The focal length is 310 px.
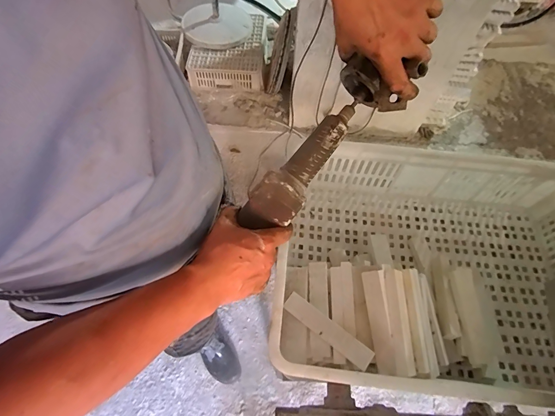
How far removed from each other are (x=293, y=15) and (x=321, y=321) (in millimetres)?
1429

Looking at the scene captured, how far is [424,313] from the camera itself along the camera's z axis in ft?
1.64

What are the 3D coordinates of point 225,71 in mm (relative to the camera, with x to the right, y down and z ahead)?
(-269, -705, 1603)

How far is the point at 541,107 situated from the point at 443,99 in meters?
0.71

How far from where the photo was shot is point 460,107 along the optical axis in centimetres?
168.4

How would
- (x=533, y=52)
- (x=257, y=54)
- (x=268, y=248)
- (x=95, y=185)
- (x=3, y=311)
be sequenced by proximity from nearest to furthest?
(x=95, y=185), (x=268, y=248), (x=3, y=311), (x=257, y=54), (x=533, y=52)

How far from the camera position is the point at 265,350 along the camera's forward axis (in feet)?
3.68

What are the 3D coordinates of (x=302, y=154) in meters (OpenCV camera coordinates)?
(0.033, -0.070, 0.402)

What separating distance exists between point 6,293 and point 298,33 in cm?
119.2

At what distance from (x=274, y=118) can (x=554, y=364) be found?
143.4 centimetres

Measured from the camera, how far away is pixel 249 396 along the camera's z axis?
1.05m

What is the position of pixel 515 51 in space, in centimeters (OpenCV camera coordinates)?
(167.3, -110.4, 217.7)

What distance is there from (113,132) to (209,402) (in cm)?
108.8

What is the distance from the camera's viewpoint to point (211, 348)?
1037mm

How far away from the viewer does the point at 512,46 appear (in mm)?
2184

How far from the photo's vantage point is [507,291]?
0.62 metres

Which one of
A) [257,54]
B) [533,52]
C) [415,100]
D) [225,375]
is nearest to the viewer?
[225,375]

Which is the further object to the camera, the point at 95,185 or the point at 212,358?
the point at 212,358

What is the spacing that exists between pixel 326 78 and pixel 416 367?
1243 mm

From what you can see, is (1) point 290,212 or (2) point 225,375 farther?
(2) point 225,375

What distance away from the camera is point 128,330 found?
27.6 centimetres

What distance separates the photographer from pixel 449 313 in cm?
54.3

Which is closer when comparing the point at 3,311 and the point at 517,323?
the point at 3,311
